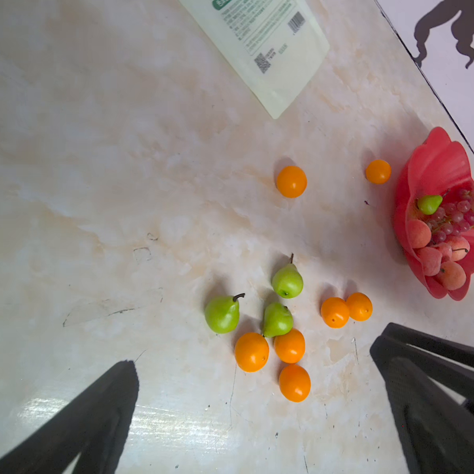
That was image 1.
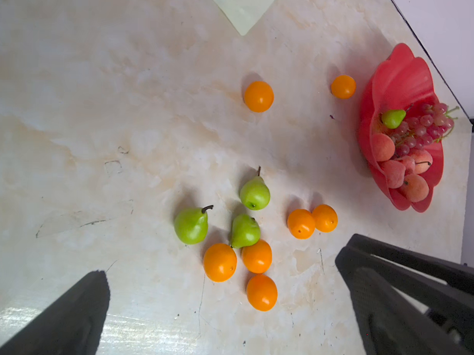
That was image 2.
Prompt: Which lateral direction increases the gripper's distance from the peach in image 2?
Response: left

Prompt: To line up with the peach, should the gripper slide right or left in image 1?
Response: right

